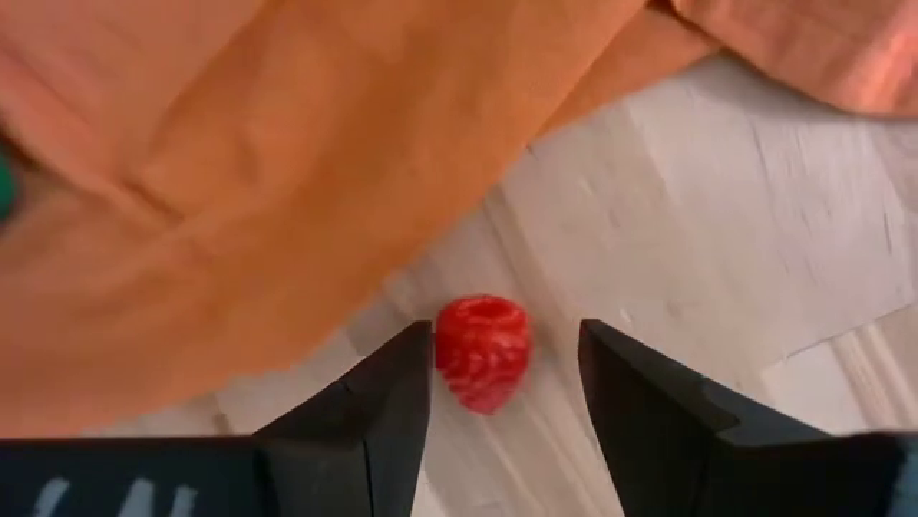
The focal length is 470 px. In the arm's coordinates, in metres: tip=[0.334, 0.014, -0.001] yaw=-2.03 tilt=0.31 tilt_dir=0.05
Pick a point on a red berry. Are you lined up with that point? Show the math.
Red berry: at (482, 339)
Where the gripper would land: (513, 338)
Offset right in the image: about -0.006 m
Offset up in the image: about 0.003 m
Image right, in the arm's axes = (cos(yaw), sin(yaw)) = (cos(-2.03), sin(-2.03)) = (-0.443, -0.896)
Image up, in the arm's axes = (-sin(yaw), cos(yaw)) = (0.896, -0.443)
Move = offset right * image right + offset up * image up = -0.006 * (-0.443, -0.896) + 0.003 * (0.896, -0.443) = (0.005, 0.004) m
Target = tip + move = (0.334, 0.014) + (0.005, 0.004) = (0.339, 0.018) m
Length of the move = sqrt(0.005^2 + 0.004^2) = 0.006 m
Lined up (within 0.02 m)? 0.006 < 0.02, so yes
